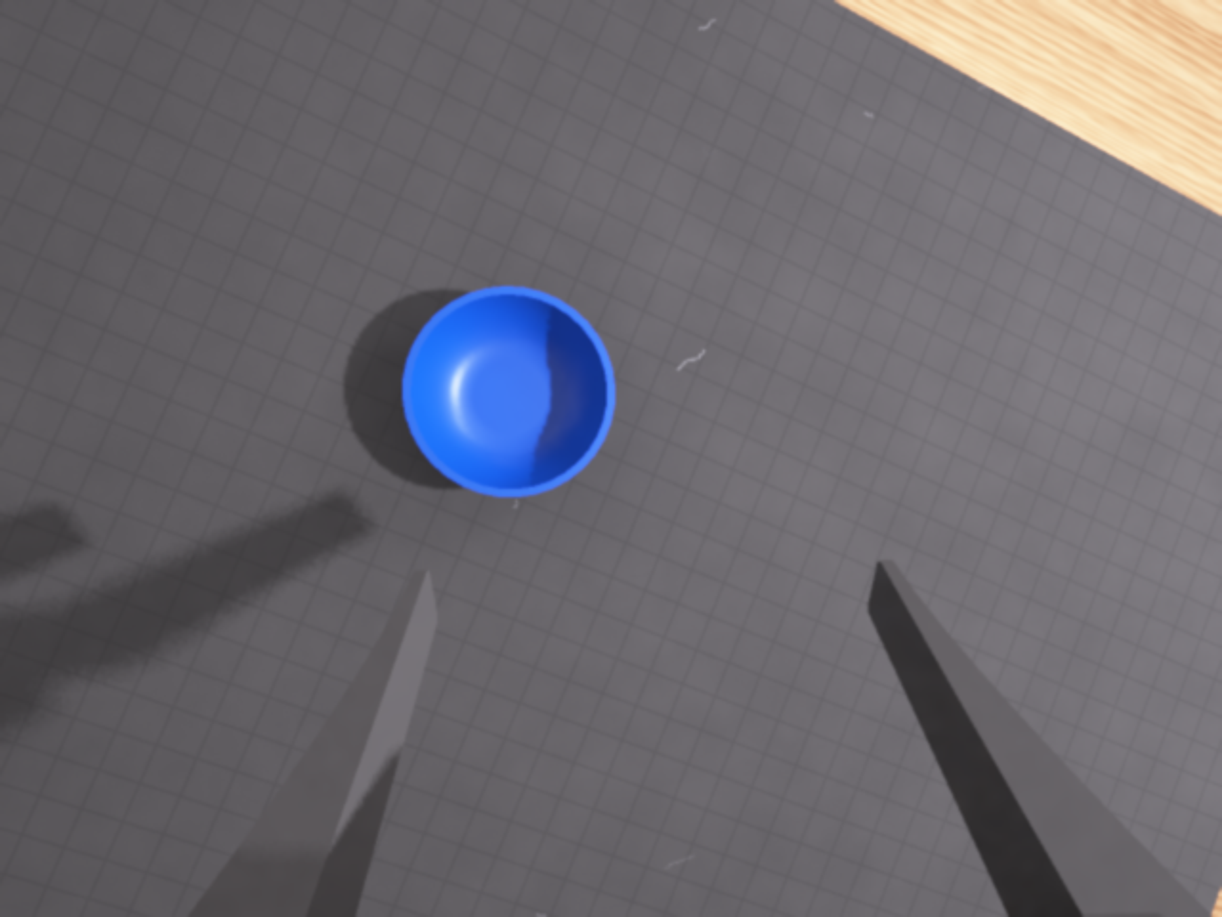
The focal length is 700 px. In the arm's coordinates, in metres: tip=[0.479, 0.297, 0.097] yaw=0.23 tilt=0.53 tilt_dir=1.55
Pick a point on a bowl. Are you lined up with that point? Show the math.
Bowl: pixel (508, 392)
Spot straight below the gripper: (587, 526)
Gap right in the image ≈ -0.033 m
Gap up in the image ≈ 0.060 m
Image right, in the arm's axes = (cos(yaw), sin(yaw)) = (cos(0.23), sin(0.23)) = (0.974, 0.228)
Image up, in the arm's axes = (-sin(yaw), cos(yaw)) = (-0.228, 0.974)
Move = gap right × image right + gap up × image up = -0.033 × (0.974, 0.228) + 0.060 × (-0.228, 0.974) = (-0.046, 0.051) m
Target = tip + move = (0.479, 0.297) + (-0.046, 0.051) = (0.433, 0.348) m
Distance to move = √((-0.046)² + 0.051²) = 0.069 m
Lined up (within 0.02 m)? 0.069 ≥ 0.02, so no
